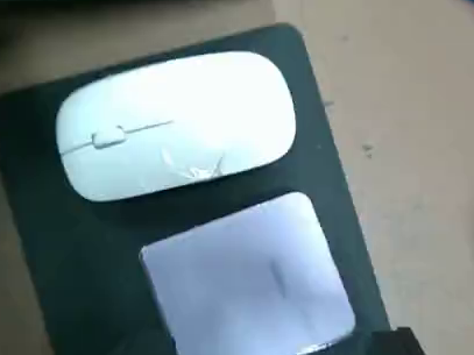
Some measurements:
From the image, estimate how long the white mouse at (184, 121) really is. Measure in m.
0.111 m

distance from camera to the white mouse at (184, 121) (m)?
0.204 m

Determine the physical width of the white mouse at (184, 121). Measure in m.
0.056 m

